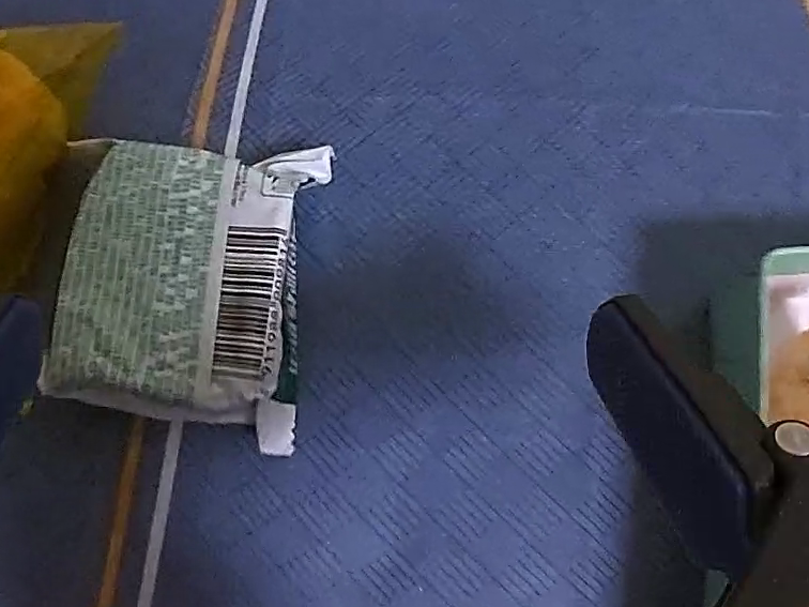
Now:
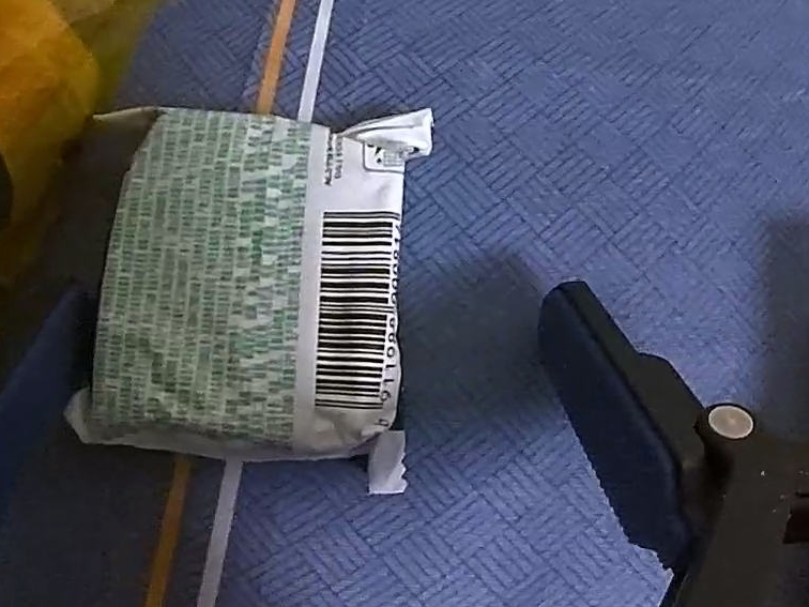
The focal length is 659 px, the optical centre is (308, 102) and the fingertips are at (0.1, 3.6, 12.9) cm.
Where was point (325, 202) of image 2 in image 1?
[230, 219]
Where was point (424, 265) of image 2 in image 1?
[325, 268]
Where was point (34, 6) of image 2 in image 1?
[11, 66]
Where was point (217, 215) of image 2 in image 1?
[150, 225]
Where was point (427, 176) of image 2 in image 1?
[328, 196]
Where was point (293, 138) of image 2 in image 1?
[211, 168]
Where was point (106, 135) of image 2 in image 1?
[75, 160]
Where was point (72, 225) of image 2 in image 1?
[54, 233]
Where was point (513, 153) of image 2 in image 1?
[402, 174]
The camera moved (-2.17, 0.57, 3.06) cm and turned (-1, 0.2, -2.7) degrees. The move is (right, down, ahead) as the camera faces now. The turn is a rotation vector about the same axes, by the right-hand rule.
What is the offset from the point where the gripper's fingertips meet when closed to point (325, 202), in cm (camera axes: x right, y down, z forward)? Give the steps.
Same point in image 1: (230, 219)
Lens distortion: small
With the camera's turn undone = (230, 219) rotated by (1, -0.2, 2.7) degrees = (223, 203)
Shift in x = 223 − 325 = -102 px
Pixels from centre = 223 − 308 = -85 px
Depth = (focal length × move right − pixels from centre × move ahead) ÷ shift = (659 × (-2.17) − (-85) × 3.06) ÷ (-102) = (-1430.03 − (-260.1)) ÷ (-102) = -1169.93 ÷ (-102) = 11.5 cm
Right of the camera = (x − centre x) × depth ÷ focal length = (325 − 308) × 11.5 ÷ 659 = 0.3 cm
Down from the camera = (y − centre y) × depth ÷ focal length = (202 − 102) × 11.5 ÷ 659 = 1.7 cm
From the fingertips = (right, down, depth) − fingertips = (0.3, 1.7, 11.5) − (0.1, 3.6, 12.9) = (0.2, -1.9, -1.4) cm
Would the fingertips close on that exact spot? no
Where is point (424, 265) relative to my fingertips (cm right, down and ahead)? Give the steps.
Same point in image 1: (325, 268)
Lens distortion: small
With the camera's turn undone = (325, 268) rotated by (1, -0.2, 2.7) degrees = (315, 256)
Shift in x = 315 − 424 = -109 px
Pixels from centre = 315 − 308 = 7 px
Depth = (focal length × move right − pixels from centre × move ahead) ÷ shift = (659 × (-2.17) − 7 × 3.06) ÷ (-109) = (-1430.03 − 21.42) ÷ (-109) = -1451.45 ÷ (-109) = 13.3 cm
Right of the camera = (x − centre x) × depth ÷ focal length = (424 − 308) × 13.3 ÷ 659 = 2.3 cm
Down from the camera = (y − centre y) × depth ÷ focal length = (265 − 102) × 13.3 ÷ 659 = 3.3 cm
From the fingertips = (right, down, depth) − fingertips = (2.3, 3.3, 13.3) − (0.1, 3.6, 12.9) = (2.2, -0.3, 0.4) cm
Would the fingertips close on that exact spot? maybe
